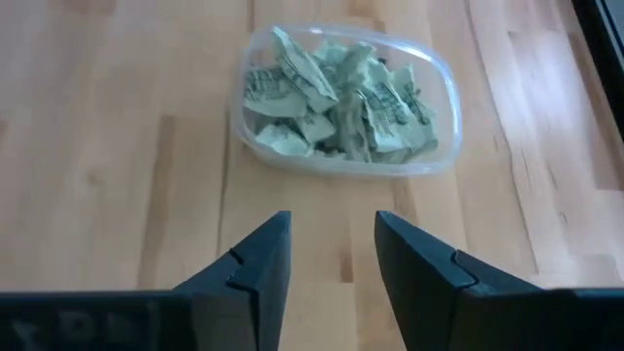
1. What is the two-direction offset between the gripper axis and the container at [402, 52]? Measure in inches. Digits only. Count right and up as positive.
[+2.1, +2.3]
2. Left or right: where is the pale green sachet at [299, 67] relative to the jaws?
left
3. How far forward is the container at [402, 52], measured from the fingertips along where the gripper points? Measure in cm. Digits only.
14.3
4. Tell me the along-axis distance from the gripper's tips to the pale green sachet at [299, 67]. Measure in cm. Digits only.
10.5
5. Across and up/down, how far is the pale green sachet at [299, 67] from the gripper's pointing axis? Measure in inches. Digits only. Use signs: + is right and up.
[-0.7, +1.9]
